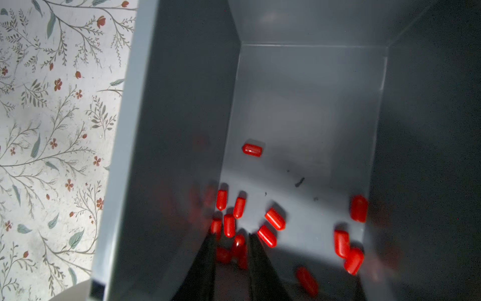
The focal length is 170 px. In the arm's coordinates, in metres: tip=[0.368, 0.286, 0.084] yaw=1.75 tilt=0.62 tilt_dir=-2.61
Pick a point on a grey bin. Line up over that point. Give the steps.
Grey bin: at (346, 83)
Where the gripper would land: (251, 213)
Error right in the picture ≈ 0.085 m
Error up in the picture ≈ 0.109 m
Picture right, in the arm's axes = (cos(yaw), sin(yaw)) = (cos(1.75), sin(1.75)) = (-0.178, 0.984)
Picture up, in the arm's axes = (-sin(yaw), cos(yaw)) = (-0.984, -0.178)
Move = error right * picture right + error up * picture up = 0.085 * (-0.178, 0.984) + 0.109 * (-0.984, -0.178) = (-0.122, 0.064) m
Goal = tip + move = (0.368, 0.286) + (-0.122, 0.064) = (0.246, 0.350) m
Distance to move = sqrt((-0.122)^2 + 0.064^2) = 0.138 m
Lined up before moving (within 0.02 m)? 0.138 >= 0.02, so no
